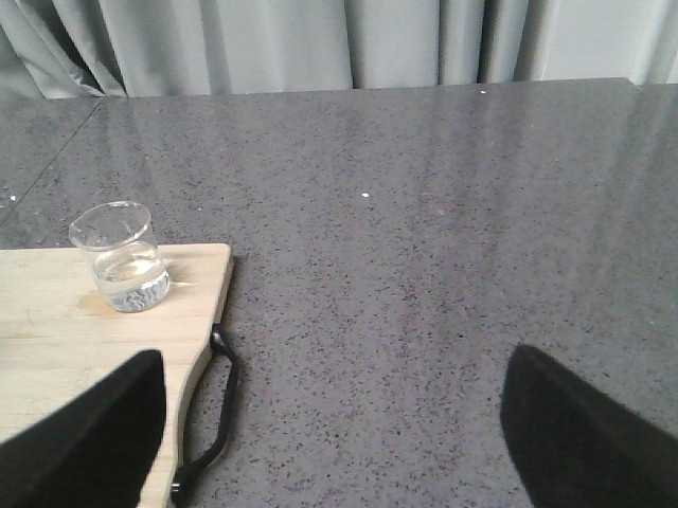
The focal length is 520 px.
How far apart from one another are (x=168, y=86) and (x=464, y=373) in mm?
542

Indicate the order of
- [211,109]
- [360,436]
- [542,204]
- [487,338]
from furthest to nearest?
[211,109] → [542,204] → [487,338] → [360,436]

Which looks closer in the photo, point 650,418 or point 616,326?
point 650,418

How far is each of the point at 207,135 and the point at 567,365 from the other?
43.4cm

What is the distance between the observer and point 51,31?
1.997 ft

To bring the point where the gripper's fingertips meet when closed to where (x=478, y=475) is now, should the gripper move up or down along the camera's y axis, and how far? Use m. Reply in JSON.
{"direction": "down", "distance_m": 0.091}

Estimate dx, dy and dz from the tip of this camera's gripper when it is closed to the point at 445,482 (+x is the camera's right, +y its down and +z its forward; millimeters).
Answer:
(53, 93, 155)

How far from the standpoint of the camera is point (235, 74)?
2.236ft

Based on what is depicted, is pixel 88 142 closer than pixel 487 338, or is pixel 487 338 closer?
pixel 487 338

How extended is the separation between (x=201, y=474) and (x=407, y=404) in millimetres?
120

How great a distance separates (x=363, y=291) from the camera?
1.252 ft

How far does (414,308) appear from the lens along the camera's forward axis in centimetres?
36.7

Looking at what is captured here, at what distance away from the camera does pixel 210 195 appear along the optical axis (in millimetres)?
489

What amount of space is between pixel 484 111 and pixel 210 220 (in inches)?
13.58

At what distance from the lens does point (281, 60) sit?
2.119 feet

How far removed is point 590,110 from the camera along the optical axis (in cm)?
59.9

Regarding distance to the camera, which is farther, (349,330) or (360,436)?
(349,330)

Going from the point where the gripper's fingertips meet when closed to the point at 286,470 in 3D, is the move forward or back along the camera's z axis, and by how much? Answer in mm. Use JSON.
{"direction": "forward", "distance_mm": 162}

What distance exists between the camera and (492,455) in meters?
0.283

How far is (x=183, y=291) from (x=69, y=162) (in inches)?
10.89

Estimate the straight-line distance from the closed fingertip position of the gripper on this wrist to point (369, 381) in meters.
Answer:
0.211

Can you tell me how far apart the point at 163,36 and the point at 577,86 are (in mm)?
516

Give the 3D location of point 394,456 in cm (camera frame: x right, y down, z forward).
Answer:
(2.8, 11.6, 28.4)

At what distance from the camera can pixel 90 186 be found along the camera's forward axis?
50.5 cm

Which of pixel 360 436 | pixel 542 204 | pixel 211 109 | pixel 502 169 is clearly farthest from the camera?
pixel 211 109

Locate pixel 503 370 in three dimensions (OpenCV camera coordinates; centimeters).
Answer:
(10.0, 8.0, 32.4)

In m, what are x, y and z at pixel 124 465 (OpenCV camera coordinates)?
(-0.039, 0.039, 0.092)
